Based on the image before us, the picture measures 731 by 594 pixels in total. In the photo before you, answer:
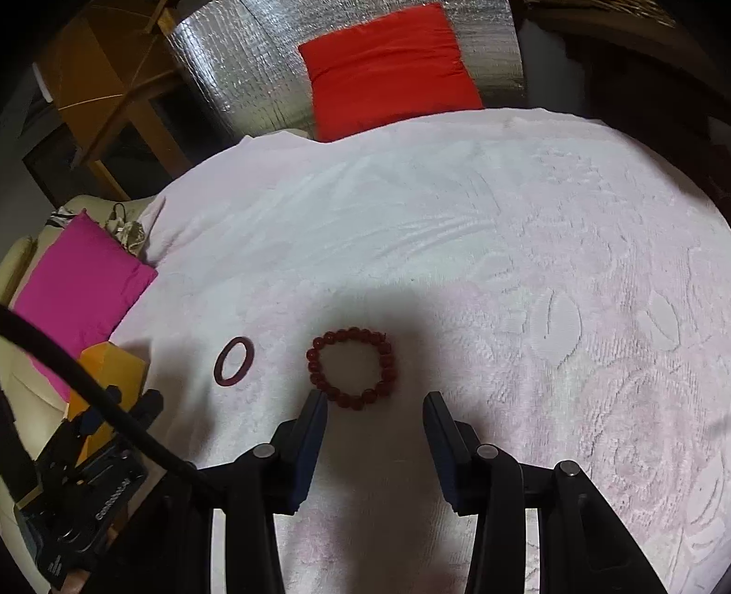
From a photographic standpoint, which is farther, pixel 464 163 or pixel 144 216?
pixel 144 216

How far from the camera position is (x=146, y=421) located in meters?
0.138

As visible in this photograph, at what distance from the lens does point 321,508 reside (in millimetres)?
135

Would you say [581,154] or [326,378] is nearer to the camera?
[326,378]

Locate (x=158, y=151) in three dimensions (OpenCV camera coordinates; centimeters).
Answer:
(-66.2, -48.9, 65.0)

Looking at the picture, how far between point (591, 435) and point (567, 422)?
0.019m

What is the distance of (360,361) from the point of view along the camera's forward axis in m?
0.190

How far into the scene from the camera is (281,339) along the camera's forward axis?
0.746 ft

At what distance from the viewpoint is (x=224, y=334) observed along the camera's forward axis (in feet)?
0.858

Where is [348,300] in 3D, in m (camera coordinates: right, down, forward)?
(-0.013, 0.003, 0.225)

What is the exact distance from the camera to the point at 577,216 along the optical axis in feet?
0.667

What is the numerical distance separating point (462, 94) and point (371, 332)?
2.039ft

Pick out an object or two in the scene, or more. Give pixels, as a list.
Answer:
- bangle [233,360]
- beaded bracelet [352,366]

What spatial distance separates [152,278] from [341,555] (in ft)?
1.976

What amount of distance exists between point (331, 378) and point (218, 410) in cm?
11.3

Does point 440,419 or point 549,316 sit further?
point 549,316

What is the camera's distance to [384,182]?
1.067 feet

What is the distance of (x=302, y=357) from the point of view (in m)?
0.210
